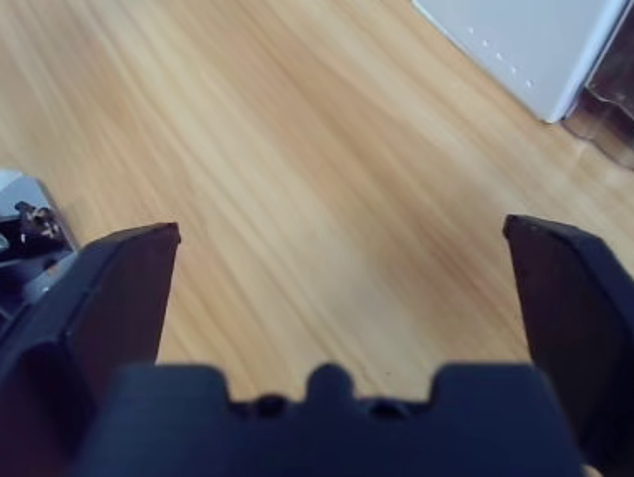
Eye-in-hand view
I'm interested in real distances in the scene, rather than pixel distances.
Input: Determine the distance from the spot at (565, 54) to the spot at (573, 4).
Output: approx. 2.8 centimeters
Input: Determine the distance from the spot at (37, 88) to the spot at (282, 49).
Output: approx. 18.1 centimeters
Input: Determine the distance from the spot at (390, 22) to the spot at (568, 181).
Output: approx. 15.2 centimeters
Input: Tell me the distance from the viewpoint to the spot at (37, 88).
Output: approx. 36.0 centimeters
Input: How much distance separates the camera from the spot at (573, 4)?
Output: approx. 20.8 centimeters
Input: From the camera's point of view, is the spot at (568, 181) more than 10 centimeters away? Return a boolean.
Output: true
